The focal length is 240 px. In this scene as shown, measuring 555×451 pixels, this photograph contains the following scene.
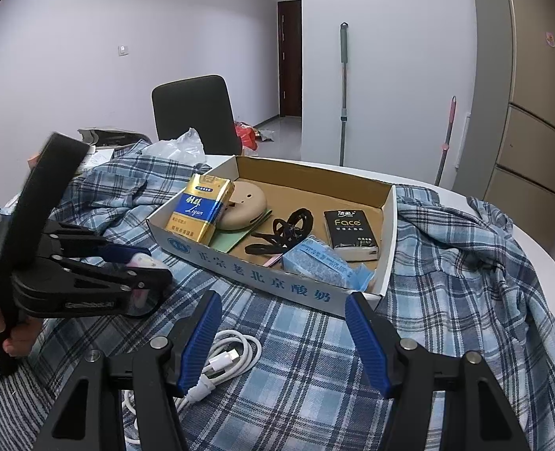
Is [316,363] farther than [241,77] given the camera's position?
No

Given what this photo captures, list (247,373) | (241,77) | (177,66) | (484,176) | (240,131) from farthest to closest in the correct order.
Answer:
(241,77) → (240,131) → (177,66) → (484,176) → (247,373)

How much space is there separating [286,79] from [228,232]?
411.9 cm

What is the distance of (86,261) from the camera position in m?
0.240

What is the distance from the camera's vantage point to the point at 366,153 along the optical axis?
1.283 m

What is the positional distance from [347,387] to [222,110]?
1133 mm

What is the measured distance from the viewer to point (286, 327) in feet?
0.608

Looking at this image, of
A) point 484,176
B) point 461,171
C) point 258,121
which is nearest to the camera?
point 484,176

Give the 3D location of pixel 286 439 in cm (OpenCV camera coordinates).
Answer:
(0.5, 13.8, 11.1)

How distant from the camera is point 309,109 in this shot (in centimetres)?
127.3

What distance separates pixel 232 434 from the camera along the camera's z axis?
114mm

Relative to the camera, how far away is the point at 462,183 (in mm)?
991

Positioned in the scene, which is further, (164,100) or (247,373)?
(164,100)

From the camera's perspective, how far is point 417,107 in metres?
1.017

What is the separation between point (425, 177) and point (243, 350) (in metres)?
1.411

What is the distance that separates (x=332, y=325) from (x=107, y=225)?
1.049 ft

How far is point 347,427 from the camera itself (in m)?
0.115

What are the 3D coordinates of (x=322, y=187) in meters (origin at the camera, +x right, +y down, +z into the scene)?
(0.063, -0.053, 0.333)

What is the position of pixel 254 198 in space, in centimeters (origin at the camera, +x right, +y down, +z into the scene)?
(-2.8, -3.3, 29.0)

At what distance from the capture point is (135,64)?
1.325 m

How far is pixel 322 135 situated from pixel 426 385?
4.658 feet

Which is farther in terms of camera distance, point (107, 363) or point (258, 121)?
point (258, 121)

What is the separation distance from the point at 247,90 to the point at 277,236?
3.226 meters
